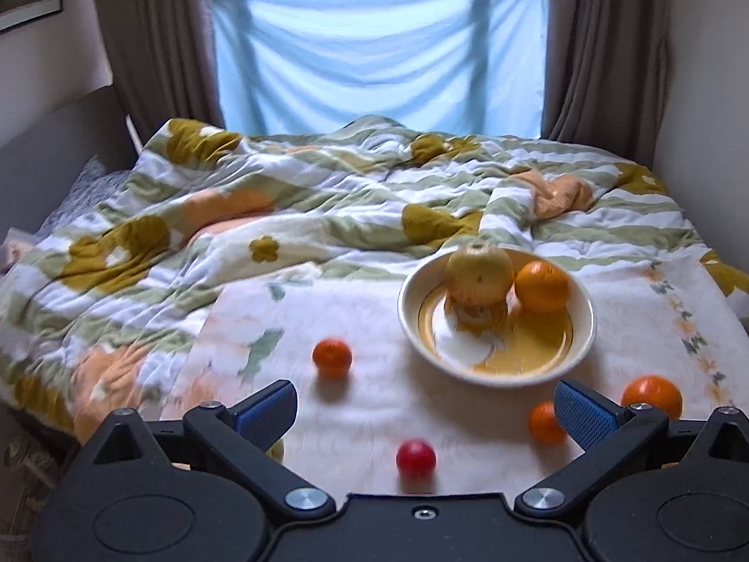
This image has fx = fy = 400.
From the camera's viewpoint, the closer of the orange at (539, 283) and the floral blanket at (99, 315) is the orange.
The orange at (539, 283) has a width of 0.057 m.
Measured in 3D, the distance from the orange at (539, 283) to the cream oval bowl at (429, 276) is 0.121 m.
